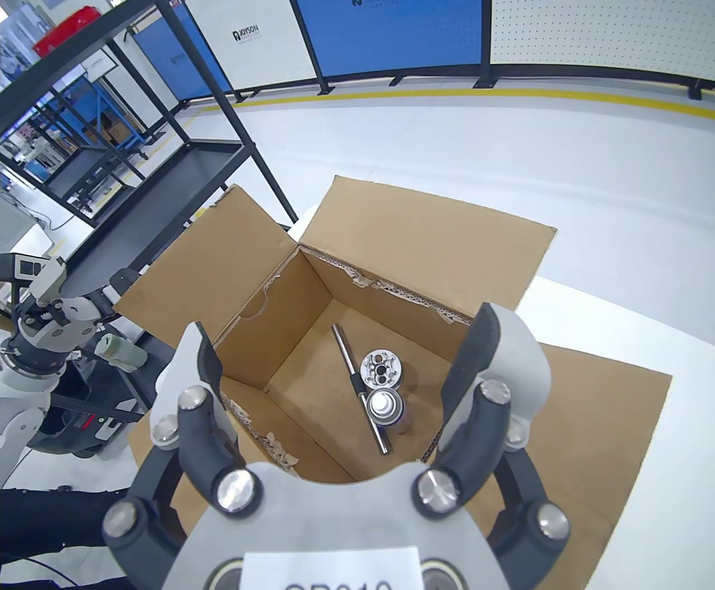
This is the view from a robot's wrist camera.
Q: Do you know how wide the can at (388,412) is, in millimetres? No need to be exact.
A: About 44mm, judging by the image.
Q: How far away does the cardboard box at (403,267) sit from the point where this was shot, in millimetres? No need to be exact.
A: 324mm from the camera.
